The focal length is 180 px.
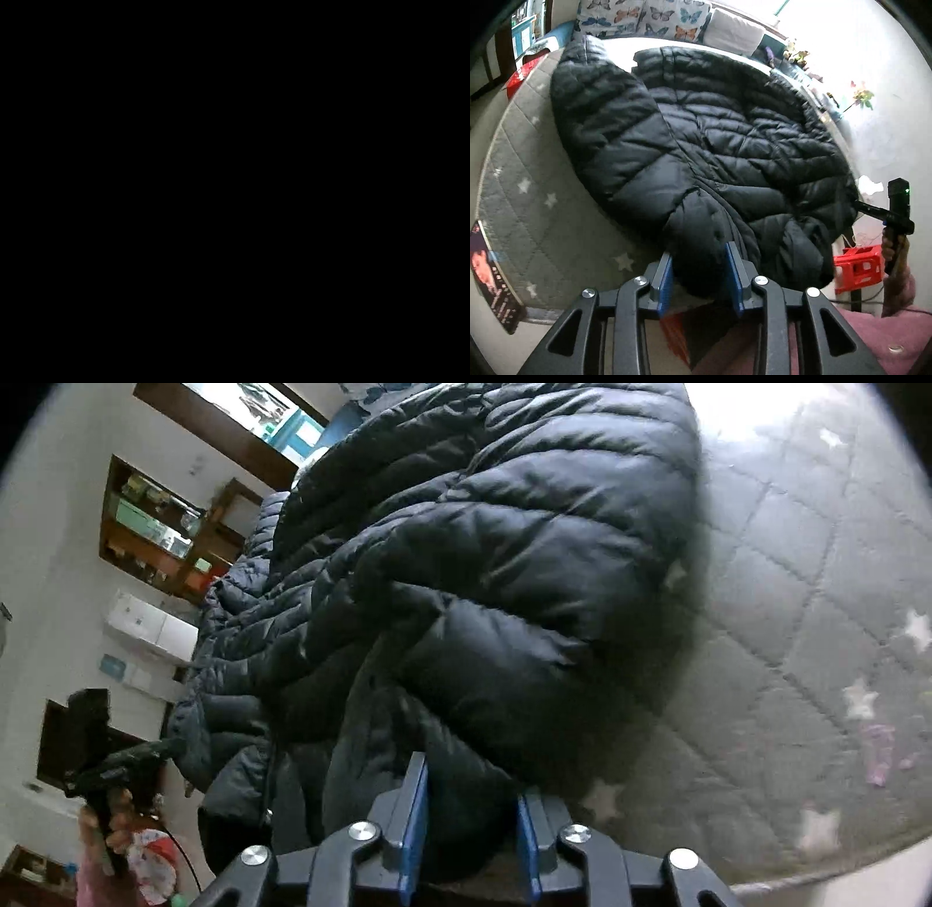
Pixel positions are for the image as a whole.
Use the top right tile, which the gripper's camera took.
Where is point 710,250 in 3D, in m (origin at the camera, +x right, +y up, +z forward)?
(0.006, -0.030, 0.108)

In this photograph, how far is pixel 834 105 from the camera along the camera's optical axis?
1110 mm

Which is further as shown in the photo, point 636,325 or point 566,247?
point 566,247

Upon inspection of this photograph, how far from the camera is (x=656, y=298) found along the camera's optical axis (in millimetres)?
68

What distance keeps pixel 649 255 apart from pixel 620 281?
56 millimetres

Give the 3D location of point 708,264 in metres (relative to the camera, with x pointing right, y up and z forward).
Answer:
(0.005, -0.040, 0.108)

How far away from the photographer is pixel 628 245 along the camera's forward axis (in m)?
0.226

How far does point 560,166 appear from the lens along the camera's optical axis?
22.0 centimetres

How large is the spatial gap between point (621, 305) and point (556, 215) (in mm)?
229

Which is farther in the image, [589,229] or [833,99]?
[833,99]

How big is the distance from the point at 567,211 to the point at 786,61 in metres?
2.384

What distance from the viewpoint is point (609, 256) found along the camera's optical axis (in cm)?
21.2

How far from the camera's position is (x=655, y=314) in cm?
6.3

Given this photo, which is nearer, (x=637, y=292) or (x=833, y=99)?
(x=637, y=292)

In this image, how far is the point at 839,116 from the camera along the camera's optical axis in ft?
3.760

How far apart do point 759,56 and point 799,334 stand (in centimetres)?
220.8

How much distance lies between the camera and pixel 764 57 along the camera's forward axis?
1.393 metres
